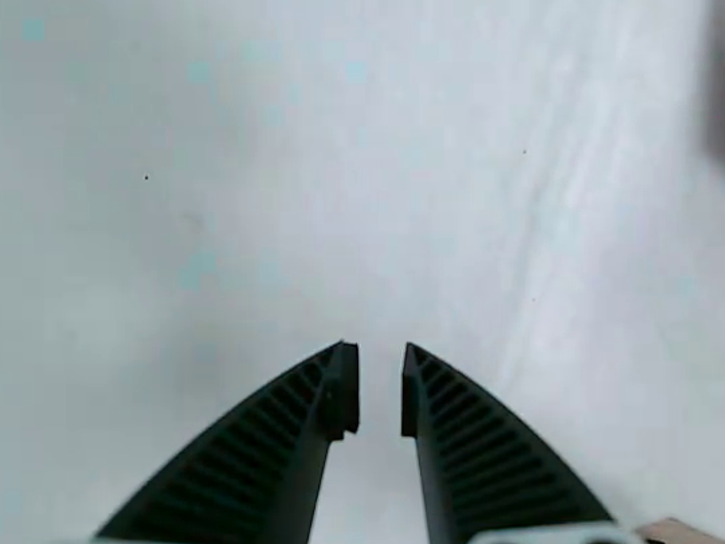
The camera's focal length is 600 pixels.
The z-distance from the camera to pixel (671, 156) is 0.173 m.
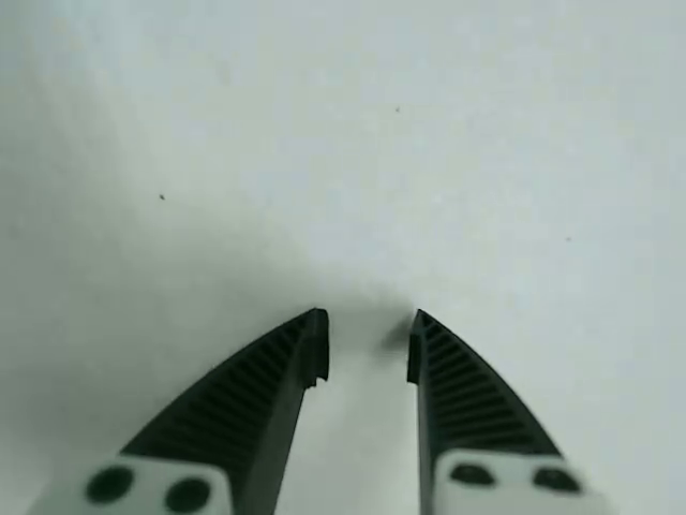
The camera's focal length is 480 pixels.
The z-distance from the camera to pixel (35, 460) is 0.124 m.
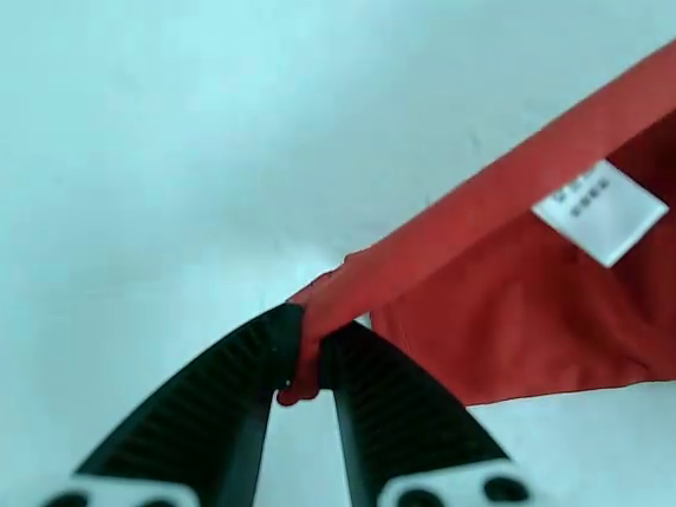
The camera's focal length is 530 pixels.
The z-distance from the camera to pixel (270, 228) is 0.335 m.
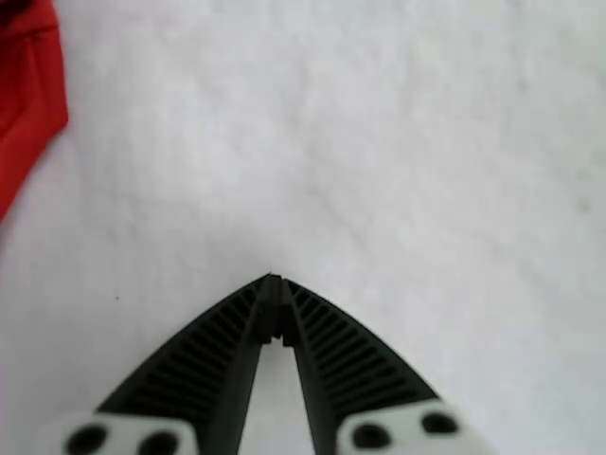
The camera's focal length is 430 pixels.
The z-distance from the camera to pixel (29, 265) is 0.149 m.
